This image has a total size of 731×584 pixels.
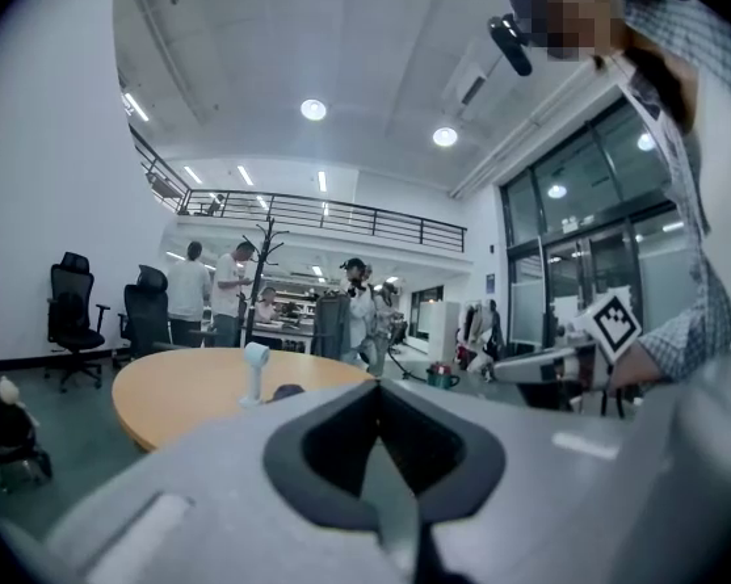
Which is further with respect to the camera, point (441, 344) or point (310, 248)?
point (441, 344)

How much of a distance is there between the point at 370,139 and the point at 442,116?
1712 millimetres

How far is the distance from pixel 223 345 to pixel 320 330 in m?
1.13

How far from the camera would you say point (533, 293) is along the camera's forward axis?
305.5cm

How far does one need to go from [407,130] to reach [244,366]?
508.8cm

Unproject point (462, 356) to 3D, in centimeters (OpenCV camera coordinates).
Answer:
(207.8, 139.9, 388.8)

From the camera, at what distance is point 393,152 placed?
4.16 m

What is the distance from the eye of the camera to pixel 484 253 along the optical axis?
4.02m

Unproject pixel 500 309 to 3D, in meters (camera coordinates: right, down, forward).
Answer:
(2.706, 0.364, 3.491)

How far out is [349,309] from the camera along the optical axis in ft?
6.11

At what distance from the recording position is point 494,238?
3731mm

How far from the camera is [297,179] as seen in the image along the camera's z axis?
5425 mm

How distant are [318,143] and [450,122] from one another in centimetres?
302.5

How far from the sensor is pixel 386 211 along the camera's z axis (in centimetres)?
430.1

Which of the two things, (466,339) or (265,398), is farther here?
(466,339)

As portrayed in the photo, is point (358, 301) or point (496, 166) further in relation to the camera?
point (496, 166)

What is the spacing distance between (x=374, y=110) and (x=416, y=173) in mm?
1890

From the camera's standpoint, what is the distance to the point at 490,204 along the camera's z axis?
3.81 m

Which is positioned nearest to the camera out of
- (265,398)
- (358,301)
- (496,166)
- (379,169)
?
(265,398)

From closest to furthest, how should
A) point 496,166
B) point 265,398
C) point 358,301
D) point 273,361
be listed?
point 265,398, point 273,361, point 358,301, point 496,166

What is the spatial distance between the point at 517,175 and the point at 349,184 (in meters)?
4.53

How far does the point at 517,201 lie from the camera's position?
11.108ft

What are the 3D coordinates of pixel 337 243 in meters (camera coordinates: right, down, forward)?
(-0.559, -0.985, 3.882)
